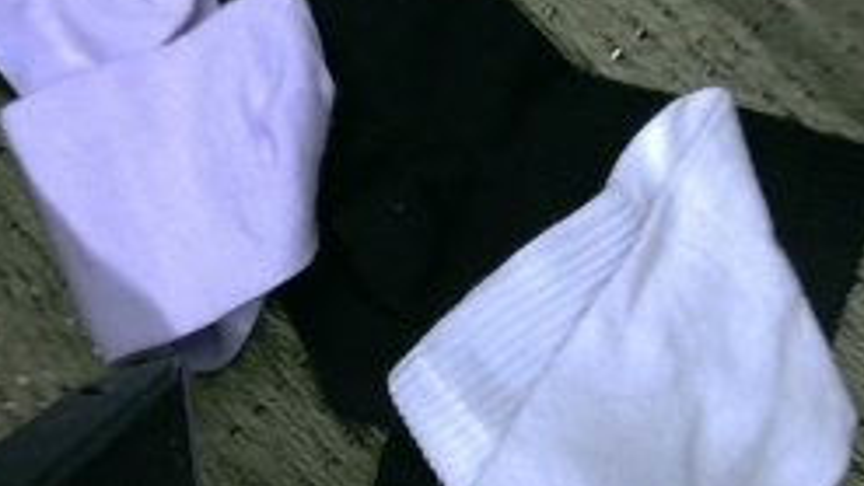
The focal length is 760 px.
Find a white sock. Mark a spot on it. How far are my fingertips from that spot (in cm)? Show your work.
Where the fingertips would meet: at (555, 397), depth ≈ 11.2 cm
White sock: at (624, 400), depth ≈ 17.4 cm
Forward = object depth − fingertip depth = 17.4 − 11.2 = 6.2 cm
Right of the fingertips ≈ 2.1 cm
Down from the fingertips ≈ 0.5 cm
Straight-line distance = √(forward² + right² + down²) = √(6.2² + 2.1² + 0.5²) = 6.6 cm
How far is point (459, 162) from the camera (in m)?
0.216
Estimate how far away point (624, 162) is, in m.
0.201
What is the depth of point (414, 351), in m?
0.198
